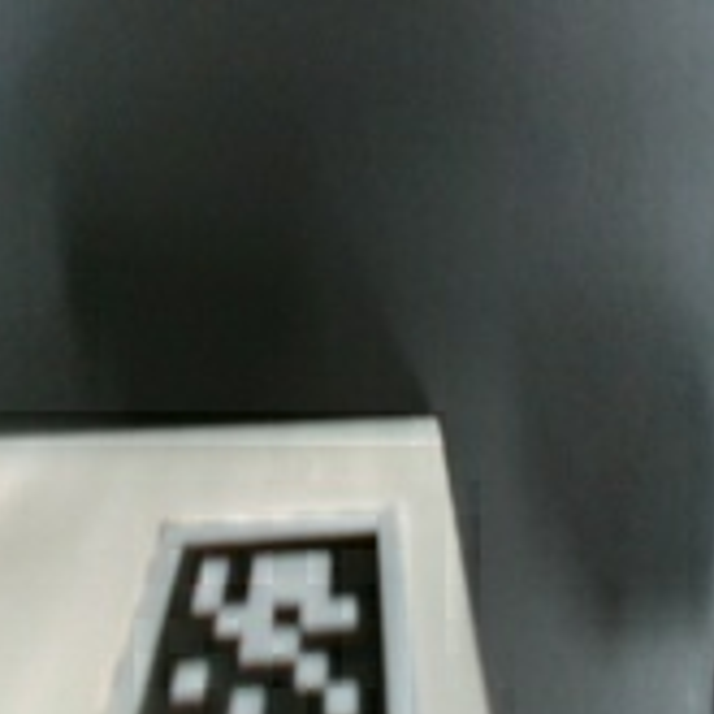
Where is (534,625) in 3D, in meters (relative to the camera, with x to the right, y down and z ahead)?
(0.024, 0.020, 0.091)

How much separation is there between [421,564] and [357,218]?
0.026 m

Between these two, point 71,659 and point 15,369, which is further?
point 15,369

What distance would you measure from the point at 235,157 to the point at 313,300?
13 mm

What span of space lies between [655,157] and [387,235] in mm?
32

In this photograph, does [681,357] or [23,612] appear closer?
[23,612]

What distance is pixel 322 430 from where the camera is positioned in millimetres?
85

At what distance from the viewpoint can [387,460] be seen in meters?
0.080

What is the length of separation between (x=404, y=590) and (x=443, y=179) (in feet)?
0.098

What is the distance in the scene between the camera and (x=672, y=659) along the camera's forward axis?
0.092 meters

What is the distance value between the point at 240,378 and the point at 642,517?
0.173 ft

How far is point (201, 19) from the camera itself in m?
0.078

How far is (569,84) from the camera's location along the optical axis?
78 millimetres

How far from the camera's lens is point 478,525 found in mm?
88

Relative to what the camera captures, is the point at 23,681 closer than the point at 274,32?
Yes

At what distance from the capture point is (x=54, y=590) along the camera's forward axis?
65mm

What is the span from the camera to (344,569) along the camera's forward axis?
0.218 feet

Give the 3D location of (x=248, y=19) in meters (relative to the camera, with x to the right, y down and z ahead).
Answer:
(-0.012, -0.021, 0.078)

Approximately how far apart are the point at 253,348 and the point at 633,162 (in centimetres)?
4.7

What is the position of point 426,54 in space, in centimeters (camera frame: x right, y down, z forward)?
(0.8, -2.0, 7.8)

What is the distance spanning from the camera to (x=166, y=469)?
0.260 ft
